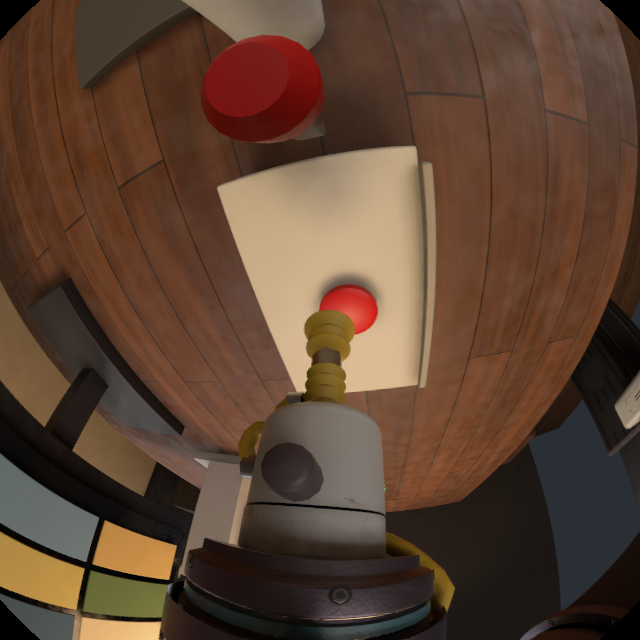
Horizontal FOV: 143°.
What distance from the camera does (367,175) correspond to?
136mm

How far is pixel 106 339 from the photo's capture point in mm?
364

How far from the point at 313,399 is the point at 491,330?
0.32m

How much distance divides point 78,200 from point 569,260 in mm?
665

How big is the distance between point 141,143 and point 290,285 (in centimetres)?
23.4

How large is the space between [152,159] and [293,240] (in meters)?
0.20

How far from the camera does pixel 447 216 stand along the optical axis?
217 millimetres

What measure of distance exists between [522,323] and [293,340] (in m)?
0.32

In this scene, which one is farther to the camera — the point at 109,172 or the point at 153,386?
the point at 153,386

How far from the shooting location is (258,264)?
0.18 m

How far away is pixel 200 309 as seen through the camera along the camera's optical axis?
0.31 m

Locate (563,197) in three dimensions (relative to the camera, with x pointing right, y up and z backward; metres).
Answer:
(0.279, 0.140, -0.173)

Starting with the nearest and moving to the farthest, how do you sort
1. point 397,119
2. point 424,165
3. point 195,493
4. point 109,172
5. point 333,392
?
point 333,392
point 424,165
point 397,119
point 109,172
point 195,493

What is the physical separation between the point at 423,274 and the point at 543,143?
217mm

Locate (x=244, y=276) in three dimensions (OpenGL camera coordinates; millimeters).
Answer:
(-85, 49, -277)

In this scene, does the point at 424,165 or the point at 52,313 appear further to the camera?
the point at 52,313

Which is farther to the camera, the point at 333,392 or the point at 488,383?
the point at 488,383

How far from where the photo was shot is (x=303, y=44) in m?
0.12

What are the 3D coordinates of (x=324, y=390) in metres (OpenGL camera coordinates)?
(0.002, -0.025, -0.088)

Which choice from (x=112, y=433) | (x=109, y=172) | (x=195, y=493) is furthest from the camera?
(x=112, y=433)

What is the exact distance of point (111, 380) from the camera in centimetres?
41.0

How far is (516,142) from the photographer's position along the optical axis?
0.15 m

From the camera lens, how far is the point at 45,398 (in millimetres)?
1014
